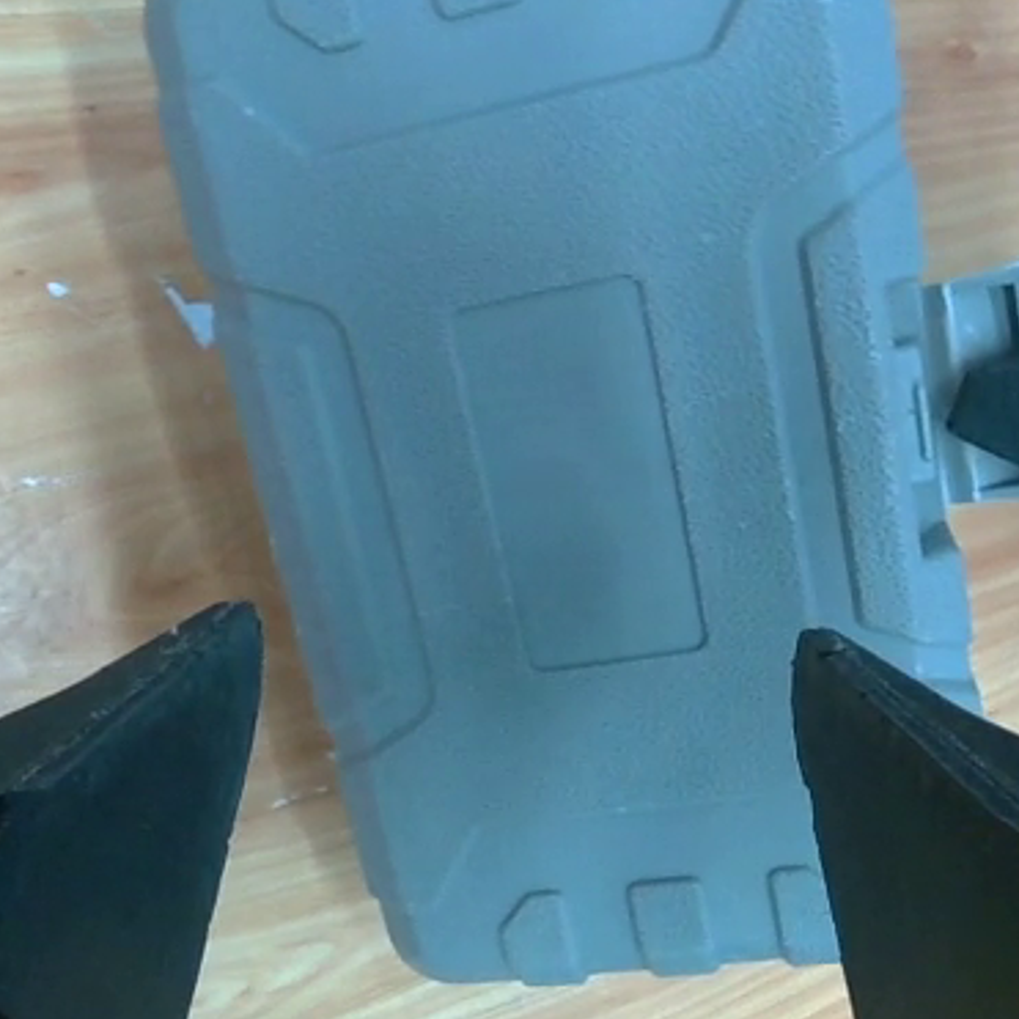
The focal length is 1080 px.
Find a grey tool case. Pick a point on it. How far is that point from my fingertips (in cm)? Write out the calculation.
Where the fingertips would meet: pixel (522, 646), depth ≈ 14.9 cm
Grey tool case: pixel (531, 124), depth ≈ 15.7 cm
Ahead = object depth - fingertip depth = 15.7 - 14.9 = 0.8 cm
Right of the fingertips ≈ 0.1 cm
Down from the fingertips ≈ -7.5 cm
Distance = √(ahead² + right² + down²) = √(0.8² + 0.1² + (-7.5)²) = 7.5 cm
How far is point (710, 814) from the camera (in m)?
0.18
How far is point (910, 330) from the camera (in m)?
0.16
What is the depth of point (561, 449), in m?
0.17
